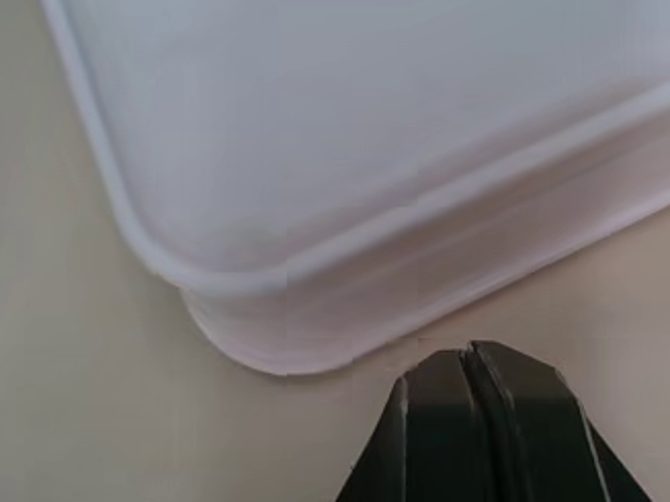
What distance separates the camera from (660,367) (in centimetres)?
10.4

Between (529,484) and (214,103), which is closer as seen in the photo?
(529,484)

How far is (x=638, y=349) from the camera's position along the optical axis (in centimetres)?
10.6

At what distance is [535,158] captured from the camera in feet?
0.303

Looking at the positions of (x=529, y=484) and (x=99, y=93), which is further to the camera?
(x=99, y=93)

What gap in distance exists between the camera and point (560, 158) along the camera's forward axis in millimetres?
93

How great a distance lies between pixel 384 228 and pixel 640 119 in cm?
3.3

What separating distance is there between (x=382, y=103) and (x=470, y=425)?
1.66 inches

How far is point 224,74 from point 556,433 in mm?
61

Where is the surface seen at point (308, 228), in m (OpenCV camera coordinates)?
(-0.003, -0.002, 0.090)

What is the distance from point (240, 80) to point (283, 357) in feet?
0.115

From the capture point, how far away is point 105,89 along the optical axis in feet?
0.355

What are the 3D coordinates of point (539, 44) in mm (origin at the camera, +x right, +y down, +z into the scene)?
(24, -25, 96)

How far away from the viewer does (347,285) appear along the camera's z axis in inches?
3.82

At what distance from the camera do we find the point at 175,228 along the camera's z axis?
0.094m

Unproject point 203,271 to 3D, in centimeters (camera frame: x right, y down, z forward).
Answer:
(-1.4, 0.2, 9.2)

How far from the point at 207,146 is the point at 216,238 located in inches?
0.49

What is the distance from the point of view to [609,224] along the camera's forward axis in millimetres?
110

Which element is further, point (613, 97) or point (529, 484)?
point (613, 97)

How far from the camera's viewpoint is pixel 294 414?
0.110 meters

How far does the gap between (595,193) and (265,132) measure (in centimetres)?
4.2
